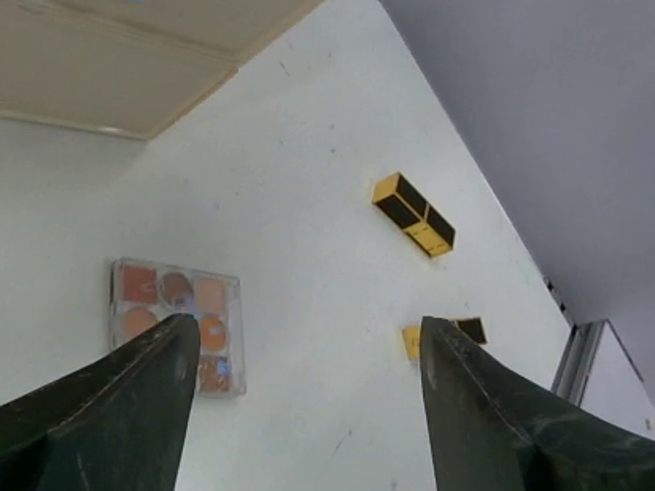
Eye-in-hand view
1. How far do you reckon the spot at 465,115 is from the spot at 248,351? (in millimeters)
Around 428 mm, point to point.
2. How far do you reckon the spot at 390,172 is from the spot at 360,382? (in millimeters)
Around 185 mm, point to point.
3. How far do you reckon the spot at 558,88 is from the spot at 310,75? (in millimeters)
Around 282 mm, point to point.
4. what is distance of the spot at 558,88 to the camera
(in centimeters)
61.9 cm.
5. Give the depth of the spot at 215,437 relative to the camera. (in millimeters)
Estimated at 313 mm.
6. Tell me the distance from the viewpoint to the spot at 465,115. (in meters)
Somewhere near 0.673 m.
